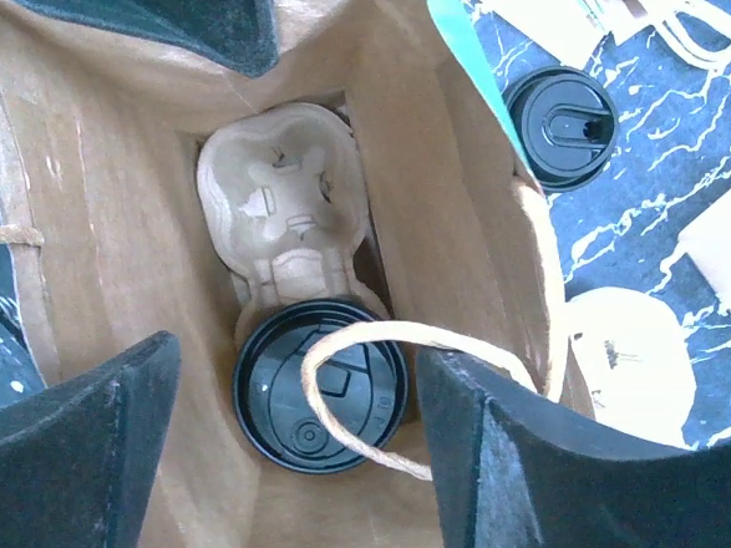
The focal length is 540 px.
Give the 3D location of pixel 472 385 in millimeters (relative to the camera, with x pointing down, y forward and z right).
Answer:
(21, 102, 20)

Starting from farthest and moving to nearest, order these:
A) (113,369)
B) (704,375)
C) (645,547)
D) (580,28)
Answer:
1. (704,375)
2. (580,28)
3. (113,369)
4. (645,547)

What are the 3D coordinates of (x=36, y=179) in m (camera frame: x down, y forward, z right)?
(-0.025, 0.135, -0.087)

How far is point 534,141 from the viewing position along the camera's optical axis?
381mm

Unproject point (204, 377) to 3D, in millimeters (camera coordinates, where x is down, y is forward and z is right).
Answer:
(46, 233, -71)

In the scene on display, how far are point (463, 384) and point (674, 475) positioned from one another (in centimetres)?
5.8

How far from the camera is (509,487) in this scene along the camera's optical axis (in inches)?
3.07

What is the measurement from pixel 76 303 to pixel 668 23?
439 millimetres

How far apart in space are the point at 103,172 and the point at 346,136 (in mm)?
133

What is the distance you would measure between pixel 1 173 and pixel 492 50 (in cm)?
36.0

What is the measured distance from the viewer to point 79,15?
0.128 meters

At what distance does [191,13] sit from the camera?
0.144 meters

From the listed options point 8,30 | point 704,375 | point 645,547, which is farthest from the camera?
point 704,375

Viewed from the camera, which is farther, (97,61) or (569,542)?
(97,61)

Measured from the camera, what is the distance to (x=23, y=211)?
12.9 cm

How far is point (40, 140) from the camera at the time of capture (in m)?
0.139

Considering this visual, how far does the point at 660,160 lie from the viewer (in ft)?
1.406

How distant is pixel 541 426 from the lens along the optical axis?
0.083 metres

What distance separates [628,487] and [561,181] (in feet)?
1.240

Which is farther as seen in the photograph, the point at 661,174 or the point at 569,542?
the point at 661,174

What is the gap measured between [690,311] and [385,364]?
0.305m

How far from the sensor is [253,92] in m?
0.230

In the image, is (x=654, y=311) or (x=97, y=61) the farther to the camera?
(x=654, y=311)
